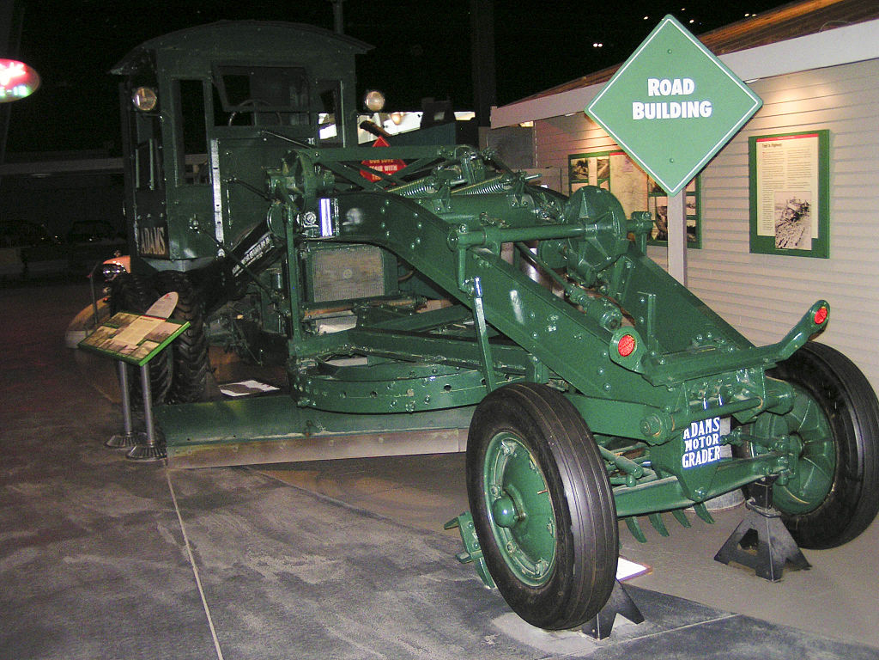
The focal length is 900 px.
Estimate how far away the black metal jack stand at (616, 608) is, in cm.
369.7
